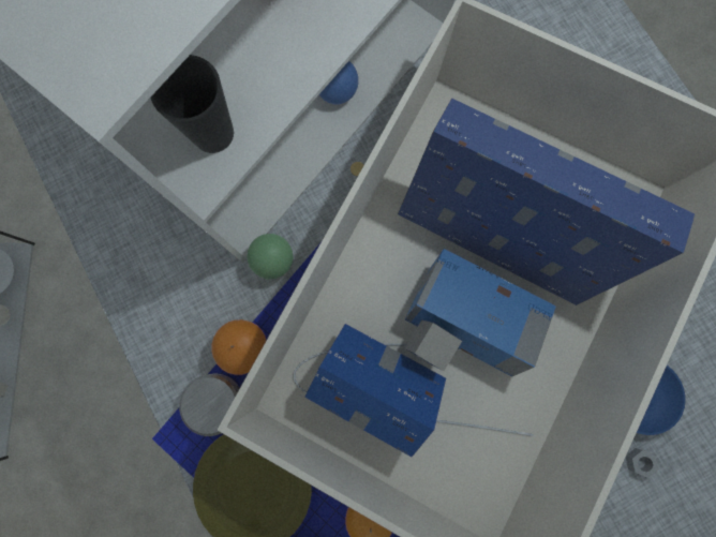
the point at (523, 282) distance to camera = 70.7 centimeters.
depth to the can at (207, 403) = 63.4 centimeters.
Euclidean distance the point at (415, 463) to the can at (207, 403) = 30.7 centimeters.
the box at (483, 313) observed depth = 62.0 centimeters.
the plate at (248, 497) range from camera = 64.2 centimeters.
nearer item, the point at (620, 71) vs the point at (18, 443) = The point at (620, 71).
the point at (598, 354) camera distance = 65.6 centimeters.
